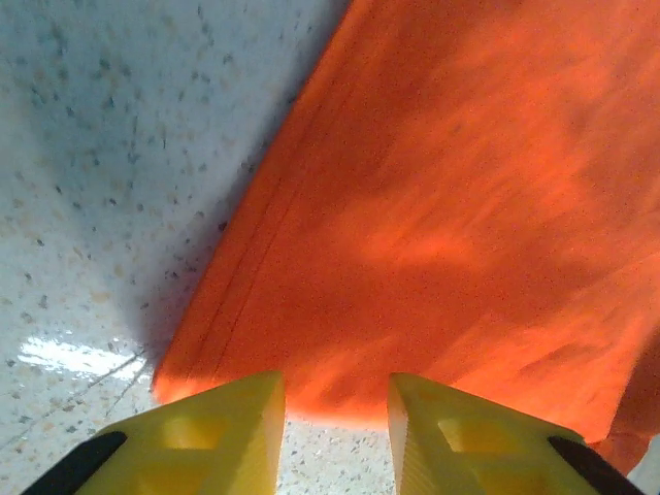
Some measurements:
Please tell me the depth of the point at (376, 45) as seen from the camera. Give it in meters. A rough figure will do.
Estimated at 0.14 meters.
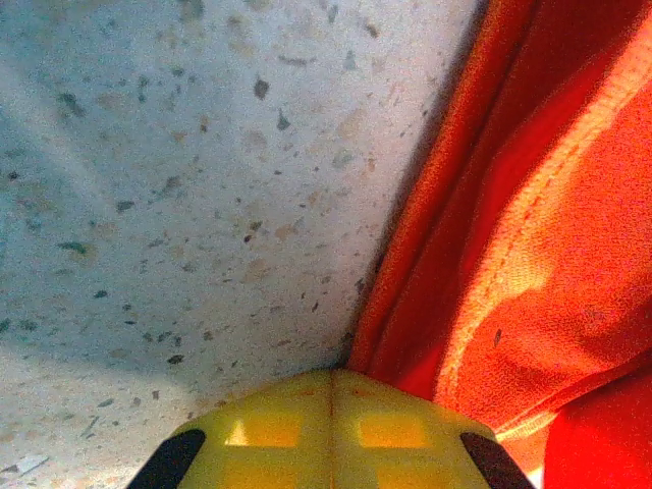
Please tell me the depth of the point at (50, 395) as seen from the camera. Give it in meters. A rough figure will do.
Estimated at 0.06 meters.
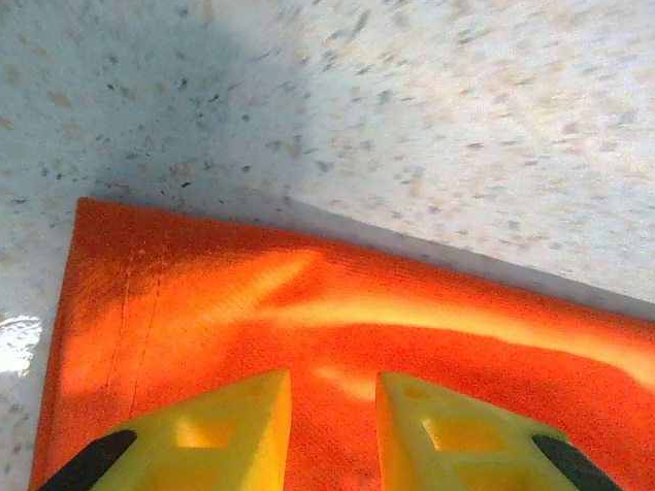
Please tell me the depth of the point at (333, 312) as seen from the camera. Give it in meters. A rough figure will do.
Estimated at 0.12 meters.
